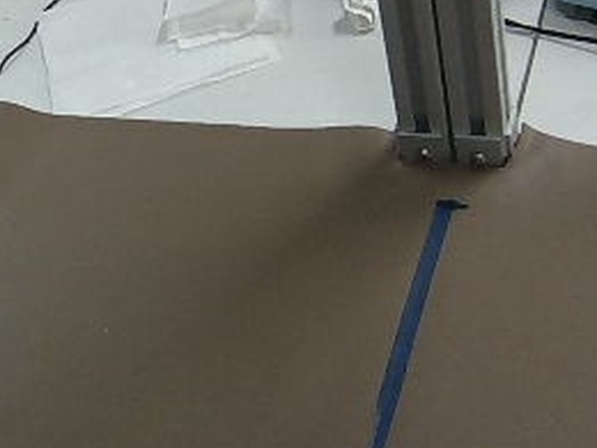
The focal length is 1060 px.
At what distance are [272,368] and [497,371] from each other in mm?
114

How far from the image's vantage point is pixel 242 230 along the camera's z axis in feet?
2.177

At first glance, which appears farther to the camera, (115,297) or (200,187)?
(200,187)

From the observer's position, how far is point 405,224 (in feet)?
2.112

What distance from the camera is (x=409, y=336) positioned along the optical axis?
585 millimetres

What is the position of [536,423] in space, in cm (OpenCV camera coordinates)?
(10.9, 9.2, 53.6)

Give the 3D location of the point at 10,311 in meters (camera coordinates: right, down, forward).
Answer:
(-0.178, 0.055, 0.650)

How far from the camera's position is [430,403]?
55.3cm

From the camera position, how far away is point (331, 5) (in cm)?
100.9

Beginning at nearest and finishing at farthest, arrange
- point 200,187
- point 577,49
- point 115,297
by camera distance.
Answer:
point 115,297, point 200,187, point 577,49

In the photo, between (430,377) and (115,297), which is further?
(115,297)

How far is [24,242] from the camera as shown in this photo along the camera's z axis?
27.28 inches

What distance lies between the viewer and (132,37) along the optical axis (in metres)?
1.037

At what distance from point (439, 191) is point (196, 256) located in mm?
151

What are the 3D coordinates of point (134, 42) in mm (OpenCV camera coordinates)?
(-161, -179, 1034)

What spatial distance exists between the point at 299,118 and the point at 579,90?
0.715ft

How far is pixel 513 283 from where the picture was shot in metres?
0.598

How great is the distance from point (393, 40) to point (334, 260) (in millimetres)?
132

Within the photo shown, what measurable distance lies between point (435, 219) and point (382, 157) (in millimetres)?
64

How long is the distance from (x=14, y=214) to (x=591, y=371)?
1.238 feet

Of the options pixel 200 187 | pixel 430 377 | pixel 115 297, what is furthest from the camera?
pixel 200 187

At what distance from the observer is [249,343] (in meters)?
0.599
